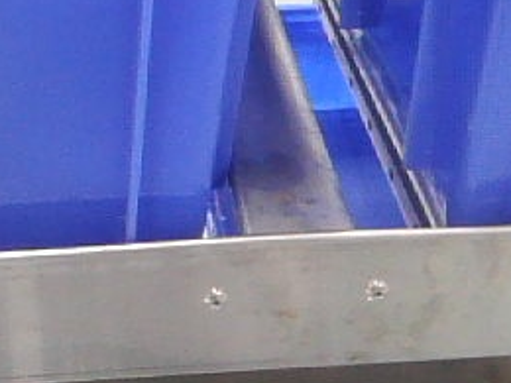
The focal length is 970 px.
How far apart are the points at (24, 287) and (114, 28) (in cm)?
10.0
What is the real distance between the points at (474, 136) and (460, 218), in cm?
3.6
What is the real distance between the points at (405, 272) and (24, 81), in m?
0.15
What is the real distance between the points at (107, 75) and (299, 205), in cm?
9.1
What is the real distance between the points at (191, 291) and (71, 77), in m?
0.09
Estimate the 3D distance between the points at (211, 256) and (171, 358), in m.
0.05
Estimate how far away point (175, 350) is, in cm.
35.7
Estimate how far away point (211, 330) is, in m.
0.35
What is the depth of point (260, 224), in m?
0.34
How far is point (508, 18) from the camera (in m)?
0.30
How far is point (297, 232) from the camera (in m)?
0.34
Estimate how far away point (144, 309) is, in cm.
34.1
